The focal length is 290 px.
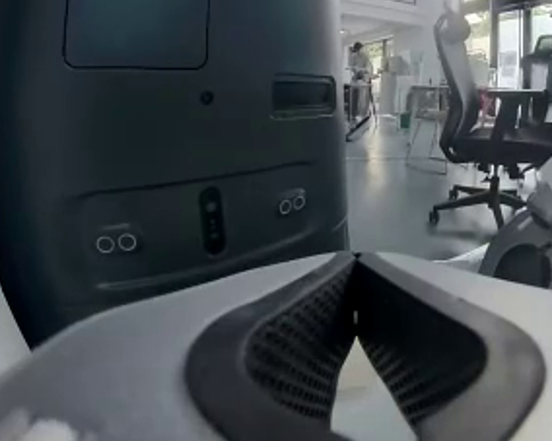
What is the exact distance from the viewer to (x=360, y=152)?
3.15 meters

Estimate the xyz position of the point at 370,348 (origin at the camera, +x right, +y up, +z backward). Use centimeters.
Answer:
(3.3, -5.0, -11.2)

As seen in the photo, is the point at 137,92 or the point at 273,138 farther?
the point at 273,138

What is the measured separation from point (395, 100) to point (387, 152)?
84.65 inches

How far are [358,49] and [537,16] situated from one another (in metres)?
3.49

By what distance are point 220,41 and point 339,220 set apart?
353 millimetres

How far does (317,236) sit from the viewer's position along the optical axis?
0.50 metres

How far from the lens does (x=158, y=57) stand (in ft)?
0.94

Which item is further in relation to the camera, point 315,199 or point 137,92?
point 315,199

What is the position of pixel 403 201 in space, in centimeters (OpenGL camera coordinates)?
(83.1, 9.5, -185.1)

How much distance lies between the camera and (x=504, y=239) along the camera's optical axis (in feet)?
0.69

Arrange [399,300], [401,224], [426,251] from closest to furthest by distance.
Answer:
[399,300] < [426,251] < [401,224]

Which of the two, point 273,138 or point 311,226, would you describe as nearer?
point 273,138

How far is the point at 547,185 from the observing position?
14.7 centimetres

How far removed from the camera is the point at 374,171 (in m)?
2.50

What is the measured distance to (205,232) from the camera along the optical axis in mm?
393

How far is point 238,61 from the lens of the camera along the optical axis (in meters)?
0.33

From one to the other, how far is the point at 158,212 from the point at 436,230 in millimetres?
1452

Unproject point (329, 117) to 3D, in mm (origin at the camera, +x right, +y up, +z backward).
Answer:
(81, 159, -436)

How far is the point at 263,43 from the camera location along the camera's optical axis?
13.00 inches

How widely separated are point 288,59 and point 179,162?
19.6cm

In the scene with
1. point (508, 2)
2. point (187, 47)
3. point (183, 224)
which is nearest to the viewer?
point (187, 47)

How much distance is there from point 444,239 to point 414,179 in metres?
0.99
